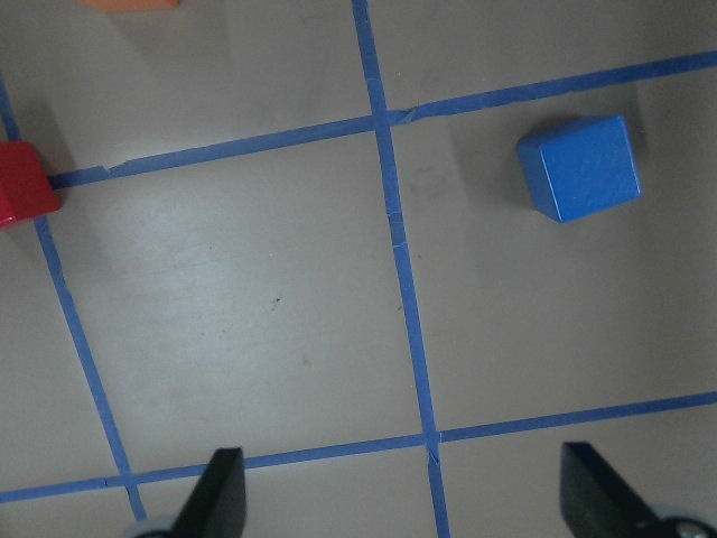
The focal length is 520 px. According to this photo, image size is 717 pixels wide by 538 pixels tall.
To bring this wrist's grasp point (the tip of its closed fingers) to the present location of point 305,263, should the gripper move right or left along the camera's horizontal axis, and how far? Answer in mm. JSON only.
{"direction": "left", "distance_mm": 51}

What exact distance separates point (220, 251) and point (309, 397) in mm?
128

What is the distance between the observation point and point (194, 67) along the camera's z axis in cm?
33.6

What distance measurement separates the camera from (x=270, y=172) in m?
0.352

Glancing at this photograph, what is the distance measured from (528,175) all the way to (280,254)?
175mm

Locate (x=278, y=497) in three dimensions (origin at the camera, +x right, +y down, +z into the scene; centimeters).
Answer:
(-6.6, 18.4, 42.0)

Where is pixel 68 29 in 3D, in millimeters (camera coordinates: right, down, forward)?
(-187, -153, 332)

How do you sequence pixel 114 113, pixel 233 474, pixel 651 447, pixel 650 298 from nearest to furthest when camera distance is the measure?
pixel 233 474 < pixel 114 113 < pixel 650 298 < pixel 651 447

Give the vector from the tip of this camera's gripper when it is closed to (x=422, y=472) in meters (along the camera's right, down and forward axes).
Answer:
(0.037, 0.102, 0.250)

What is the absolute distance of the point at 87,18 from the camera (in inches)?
12.98

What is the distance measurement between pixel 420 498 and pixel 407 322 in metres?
0.150

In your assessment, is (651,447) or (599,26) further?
(651,447)

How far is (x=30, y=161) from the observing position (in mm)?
343

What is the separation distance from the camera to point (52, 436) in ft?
1.348

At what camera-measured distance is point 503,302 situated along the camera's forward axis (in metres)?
0.371

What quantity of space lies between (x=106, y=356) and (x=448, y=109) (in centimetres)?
30.5

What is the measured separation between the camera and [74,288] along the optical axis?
0.378 metres

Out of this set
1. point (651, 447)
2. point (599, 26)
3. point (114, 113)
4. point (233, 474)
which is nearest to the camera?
point (233, 474)

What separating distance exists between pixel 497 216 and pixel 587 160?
0.244 feet

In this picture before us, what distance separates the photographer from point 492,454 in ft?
1.325

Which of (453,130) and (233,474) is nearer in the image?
(233,474)

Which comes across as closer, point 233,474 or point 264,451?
point 233,474

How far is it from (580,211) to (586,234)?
61 mm

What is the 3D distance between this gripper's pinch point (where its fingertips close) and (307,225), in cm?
22.4

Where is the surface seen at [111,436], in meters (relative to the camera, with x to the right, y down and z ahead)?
(-0.196, 0.132, 0.409)

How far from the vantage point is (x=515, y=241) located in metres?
0.359

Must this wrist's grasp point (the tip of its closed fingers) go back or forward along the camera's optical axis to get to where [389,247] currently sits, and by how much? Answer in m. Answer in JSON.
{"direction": "forward", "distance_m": 0.203}
